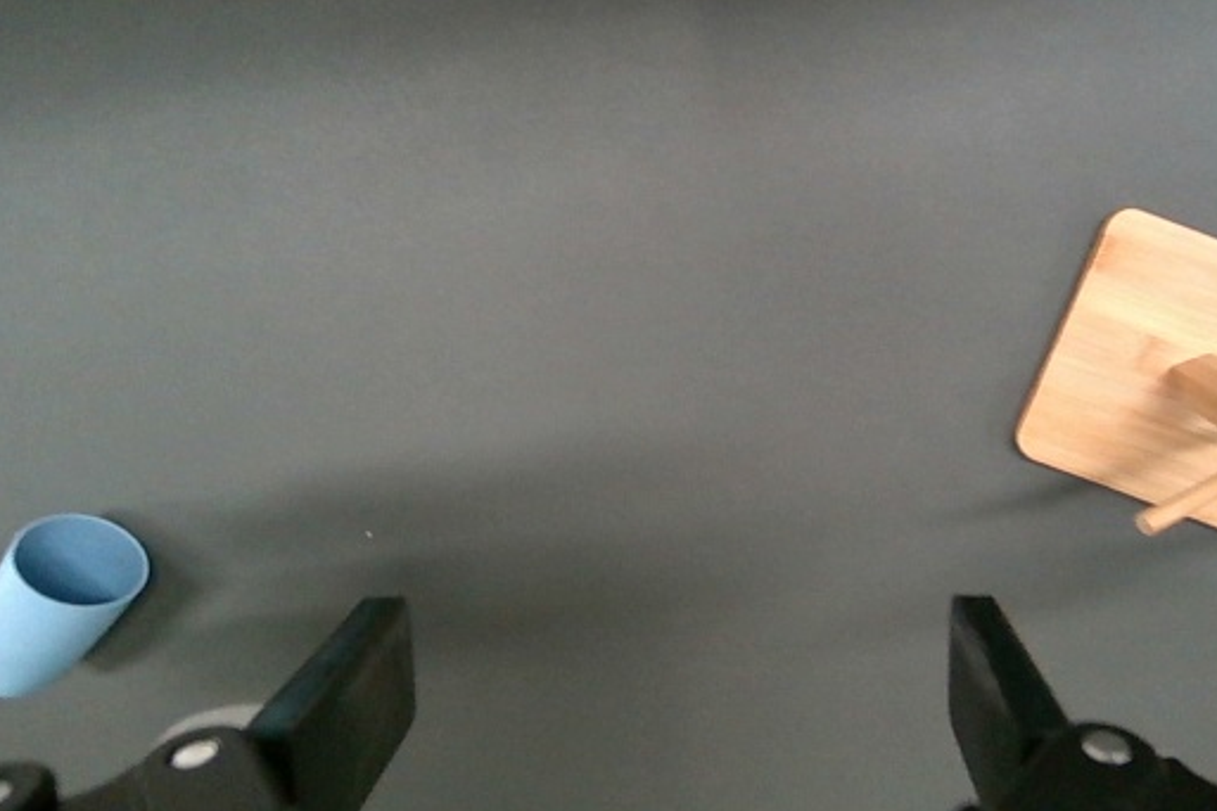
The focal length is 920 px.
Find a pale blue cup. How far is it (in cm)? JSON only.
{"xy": [69, 572], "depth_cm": 60.3}
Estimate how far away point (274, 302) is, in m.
0.592
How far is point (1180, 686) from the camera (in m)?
0.575
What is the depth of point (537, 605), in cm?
60.6
